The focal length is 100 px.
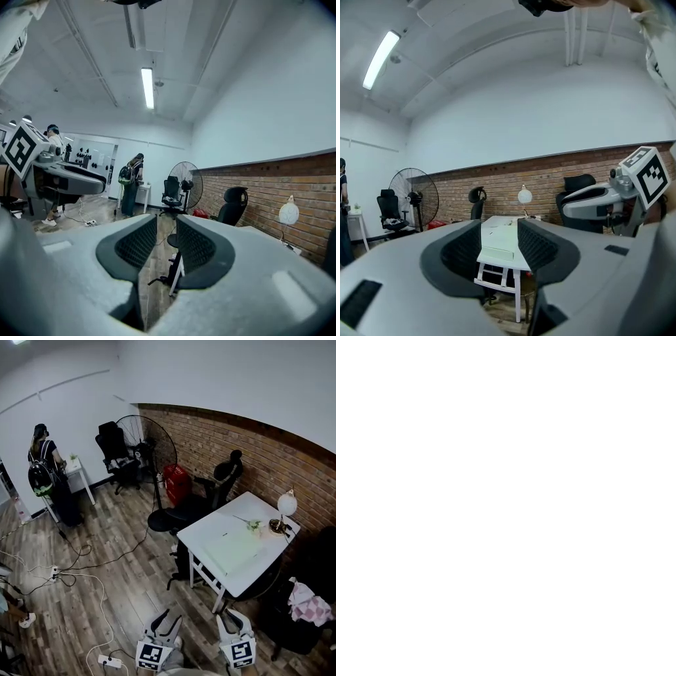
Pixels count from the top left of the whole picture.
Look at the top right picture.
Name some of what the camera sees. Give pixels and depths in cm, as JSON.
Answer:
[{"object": "folder", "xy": [500, 237], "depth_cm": 60.7}]

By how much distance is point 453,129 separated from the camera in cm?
150.7

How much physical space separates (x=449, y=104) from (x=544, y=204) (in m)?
2.29

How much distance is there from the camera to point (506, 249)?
1.490 feet

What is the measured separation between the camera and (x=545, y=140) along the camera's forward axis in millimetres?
1089

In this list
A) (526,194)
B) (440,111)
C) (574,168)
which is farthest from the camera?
(440,111)

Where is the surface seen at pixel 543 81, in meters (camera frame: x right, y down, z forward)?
(0.499, -1.173, 1.147)

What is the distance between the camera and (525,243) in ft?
0.31

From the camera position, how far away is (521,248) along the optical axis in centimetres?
9.9

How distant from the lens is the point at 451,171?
1.59 m

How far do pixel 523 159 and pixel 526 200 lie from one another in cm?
47.6

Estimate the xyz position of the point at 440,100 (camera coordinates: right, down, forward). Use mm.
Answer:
(-1412, -1457, 1737)

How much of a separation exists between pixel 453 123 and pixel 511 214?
163.6cm

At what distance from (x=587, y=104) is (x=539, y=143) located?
79.4 centimetres

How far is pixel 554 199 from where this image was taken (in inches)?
44.03

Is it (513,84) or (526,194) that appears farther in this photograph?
(513,84)

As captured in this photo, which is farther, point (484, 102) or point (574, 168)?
point (484, 102)

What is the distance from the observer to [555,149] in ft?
3.45
